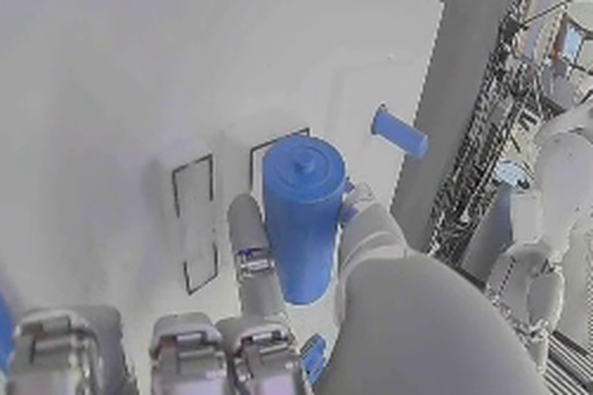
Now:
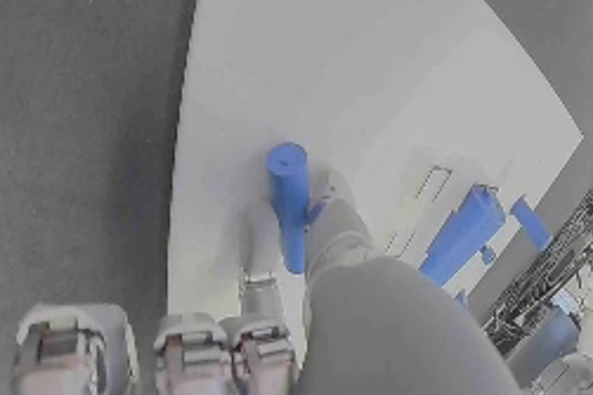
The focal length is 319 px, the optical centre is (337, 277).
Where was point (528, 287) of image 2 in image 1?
[461, 181]
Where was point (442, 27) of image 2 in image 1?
[87, 23]
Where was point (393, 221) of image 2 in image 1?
[183, 250]
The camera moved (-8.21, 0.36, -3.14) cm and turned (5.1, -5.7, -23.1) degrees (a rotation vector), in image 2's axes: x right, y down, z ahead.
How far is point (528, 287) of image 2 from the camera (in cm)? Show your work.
Match in image 1: (461, 181)
Lens distortion: too large to triangulate
Estimated depth ≈ 71.2 cm
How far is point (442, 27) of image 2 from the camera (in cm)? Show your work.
Match in image 1: (87, 23)
Lens distortion: too large to triangulate
Estimated depth ≈ 11.0 cm
